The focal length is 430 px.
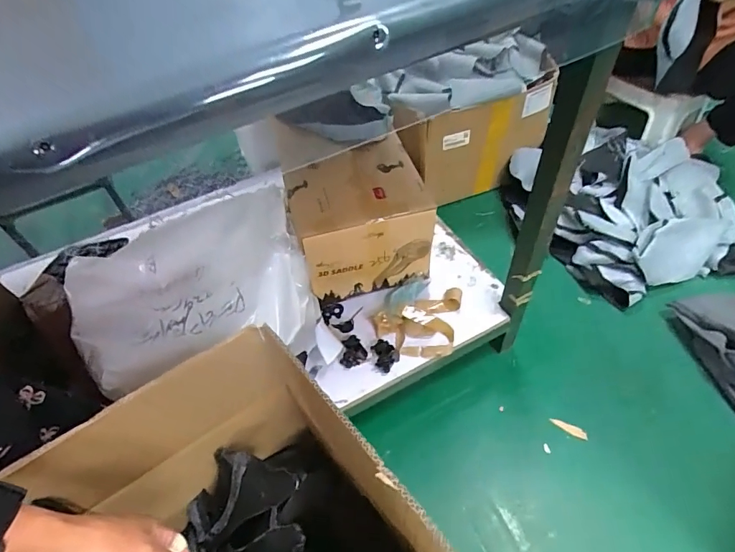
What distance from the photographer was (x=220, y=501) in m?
0.613

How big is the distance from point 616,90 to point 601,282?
2.171 feet

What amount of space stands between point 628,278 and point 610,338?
0.172m

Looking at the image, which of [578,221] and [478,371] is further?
[578,221]

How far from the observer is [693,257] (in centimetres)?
110.2

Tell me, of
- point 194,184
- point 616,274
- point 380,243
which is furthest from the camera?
point 194,184

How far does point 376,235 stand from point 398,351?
0.235 m

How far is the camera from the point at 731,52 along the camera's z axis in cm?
117.8

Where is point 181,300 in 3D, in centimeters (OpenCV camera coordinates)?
(-35.6, 4.6, 83.5)

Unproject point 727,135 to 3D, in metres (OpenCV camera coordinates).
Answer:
(0.893, -0.348, 1.079)

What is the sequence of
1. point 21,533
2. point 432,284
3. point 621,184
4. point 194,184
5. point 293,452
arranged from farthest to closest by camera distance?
point 194,184, point 621,184, point 432,284, point 293,452, point 21,533

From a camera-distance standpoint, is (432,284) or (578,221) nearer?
(432,284)

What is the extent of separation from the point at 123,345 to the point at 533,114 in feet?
3.676

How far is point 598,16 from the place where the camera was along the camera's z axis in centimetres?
48.8

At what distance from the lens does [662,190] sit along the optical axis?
120.3 centimetres

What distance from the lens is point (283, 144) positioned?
1105 mm

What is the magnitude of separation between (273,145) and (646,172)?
3.453 ft

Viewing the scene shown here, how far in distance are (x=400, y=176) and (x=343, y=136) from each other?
22.1 cm

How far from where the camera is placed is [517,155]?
121.6 centimetres

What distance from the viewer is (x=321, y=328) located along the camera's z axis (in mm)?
843

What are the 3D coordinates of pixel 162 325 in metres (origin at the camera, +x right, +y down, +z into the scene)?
(-0.368, 0.090, 0.781)

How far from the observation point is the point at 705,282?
1097 millimetres

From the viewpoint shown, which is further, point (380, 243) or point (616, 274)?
point (616, 274)
